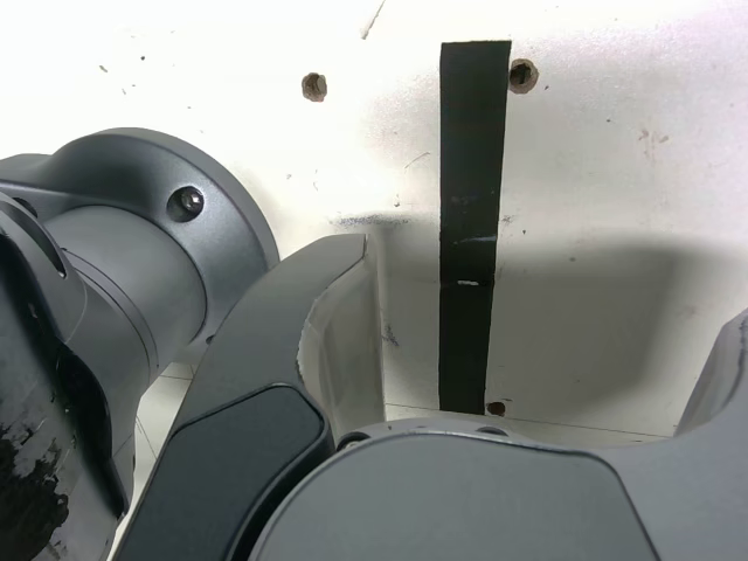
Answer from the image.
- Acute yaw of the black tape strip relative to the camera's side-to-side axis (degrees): 86
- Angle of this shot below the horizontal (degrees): 57
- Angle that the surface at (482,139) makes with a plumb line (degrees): 90
